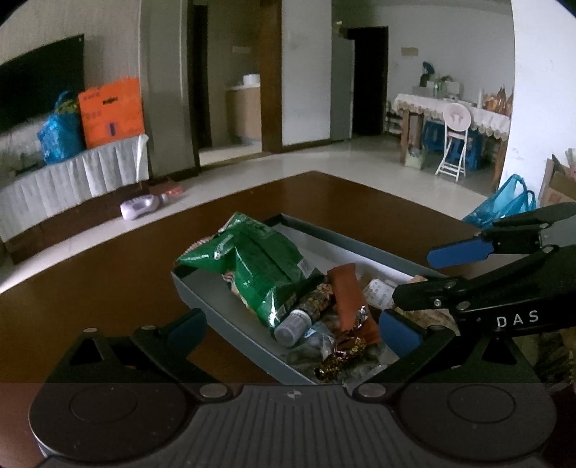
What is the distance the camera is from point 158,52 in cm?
167.9

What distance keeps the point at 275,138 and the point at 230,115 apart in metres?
1.23

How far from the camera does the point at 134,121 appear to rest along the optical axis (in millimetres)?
1484

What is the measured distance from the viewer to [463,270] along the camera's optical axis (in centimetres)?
34.7

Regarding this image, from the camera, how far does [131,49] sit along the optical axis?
150.9 centimetres

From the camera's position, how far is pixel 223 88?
12.166 ft

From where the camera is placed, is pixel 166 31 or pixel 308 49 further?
pixel 308 49

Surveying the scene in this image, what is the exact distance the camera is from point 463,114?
2118 mm

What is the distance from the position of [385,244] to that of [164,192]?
6.405ft

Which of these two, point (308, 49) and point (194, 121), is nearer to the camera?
point (194, 121)

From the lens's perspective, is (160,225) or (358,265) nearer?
(358,265)

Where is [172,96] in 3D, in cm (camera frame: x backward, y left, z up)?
(-198.1, 108.2, 130.1)

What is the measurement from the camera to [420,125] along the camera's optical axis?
2.93m

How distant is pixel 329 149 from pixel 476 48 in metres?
3.59

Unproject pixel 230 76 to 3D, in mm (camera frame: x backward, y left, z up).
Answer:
(-3696, 1010, 2683)

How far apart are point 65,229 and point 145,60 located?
59.75 inches

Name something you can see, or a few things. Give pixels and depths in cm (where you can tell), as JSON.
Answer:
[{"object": "shallow grey tray", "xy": [202, 292]}, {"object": "polished desk", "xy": [107, 273], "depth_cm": 34.7}]

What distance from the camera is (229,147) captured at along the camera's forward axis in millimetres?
3735
